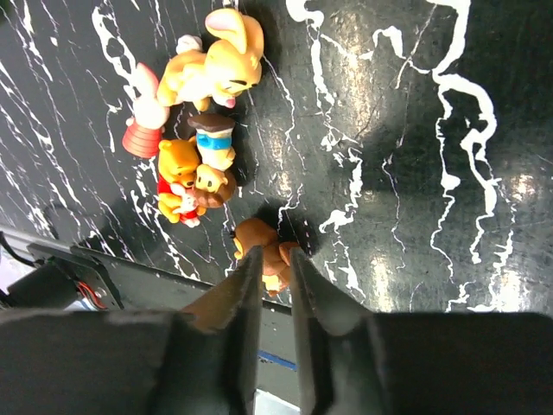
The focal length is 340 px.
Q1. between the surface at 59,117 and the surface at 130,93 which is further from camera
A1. surface at 59,117

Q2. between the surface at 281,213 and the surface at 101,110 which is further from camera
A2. surface at 101,110

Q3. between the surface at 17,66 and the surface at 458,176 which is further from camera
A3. surface at 17,66

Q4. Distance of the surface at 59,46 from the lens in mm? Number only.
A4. 222

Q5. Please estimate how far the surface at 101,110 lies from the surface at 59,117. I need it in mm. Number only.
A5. 64

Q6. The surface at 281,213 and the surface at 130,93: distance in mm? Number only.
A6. 122

